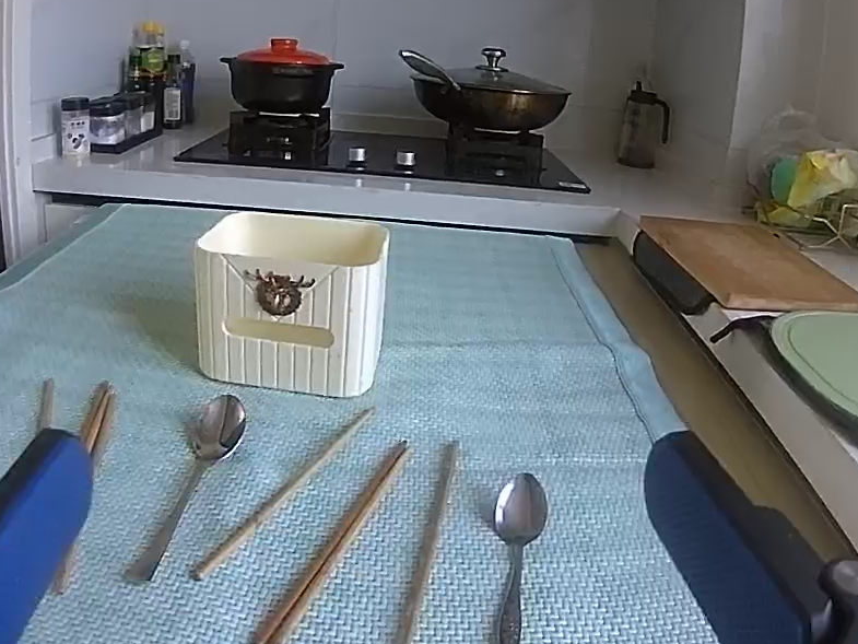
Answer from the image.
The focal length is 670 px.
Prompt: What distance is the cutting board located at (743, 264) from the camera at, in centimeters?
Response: 74.9cm

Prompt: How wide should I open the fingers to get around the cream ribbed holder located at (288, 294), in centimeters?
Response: 16.5cm

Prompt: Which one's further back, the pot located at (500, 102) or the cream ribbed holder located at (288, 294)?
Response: the pot

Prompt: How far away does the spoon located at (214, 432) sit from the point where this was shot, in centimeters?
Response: 49.8cm

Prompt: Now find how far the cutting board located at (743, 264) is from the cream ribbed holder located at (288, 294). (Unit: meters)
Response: 0.572m

